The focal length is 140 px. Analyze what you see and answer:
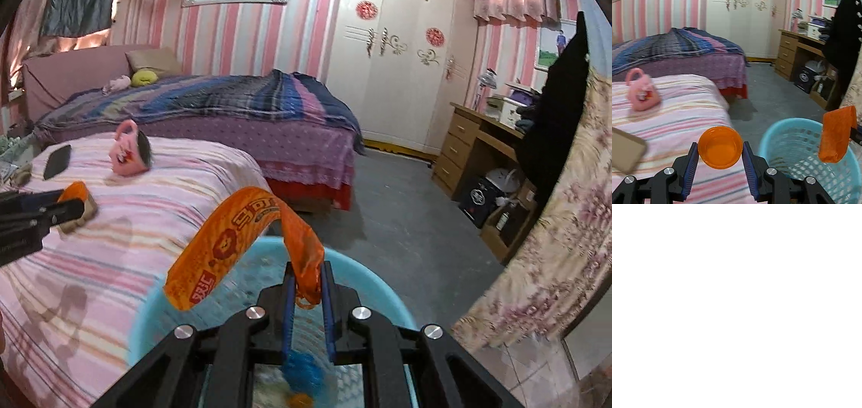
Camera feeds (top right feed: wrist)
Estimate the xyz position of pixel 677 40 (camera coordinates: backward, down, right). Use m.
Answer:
(-0.990, -0.532, -0.490)

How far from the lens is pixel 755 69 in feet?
7.082

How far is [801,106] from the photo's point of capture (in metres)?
1.365

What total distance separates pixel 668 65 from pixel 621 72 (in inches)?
12.68

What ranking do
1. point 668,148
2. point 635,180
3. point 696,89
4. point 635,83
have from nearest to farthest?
point 635,180 < point 668,148 < point 635,83 < point 696,89

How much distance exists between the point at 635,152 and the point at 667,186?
18.0 cm

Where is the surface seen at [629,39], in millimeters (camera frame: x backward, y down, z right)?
(-1847, -1304, -2044)

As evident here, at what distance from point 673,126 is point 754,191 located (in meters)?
0.211

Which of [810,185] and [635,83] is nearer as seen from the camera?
[810,185]

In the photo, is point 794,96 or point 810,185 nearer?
point 810,185

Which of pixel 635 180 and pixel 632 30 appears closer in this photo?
pixel 635 180

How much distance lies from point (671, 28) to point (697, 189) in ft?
8.973

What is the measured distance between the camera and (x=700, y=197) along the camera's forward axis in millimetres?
137

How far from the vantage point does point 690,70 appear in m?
0.820

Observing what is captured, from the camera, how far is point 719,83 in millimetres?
945

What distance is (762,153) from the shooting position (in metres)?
0.200

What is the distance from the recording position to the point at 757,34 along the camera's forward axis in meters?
2.285

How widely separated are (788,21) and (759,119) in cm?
232.4

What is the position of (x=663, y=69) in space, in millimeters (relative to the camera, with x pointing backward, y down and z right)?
(-740, -213, -455)

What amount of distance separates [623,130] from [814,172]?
498 millimetres

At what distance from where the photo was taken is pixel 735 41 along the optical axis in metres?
2.216

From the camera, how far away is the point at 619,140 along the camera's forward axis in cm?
18.0

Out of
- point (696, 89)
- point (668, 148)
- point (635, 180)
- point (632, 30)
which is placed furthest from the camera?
point (632, 30)
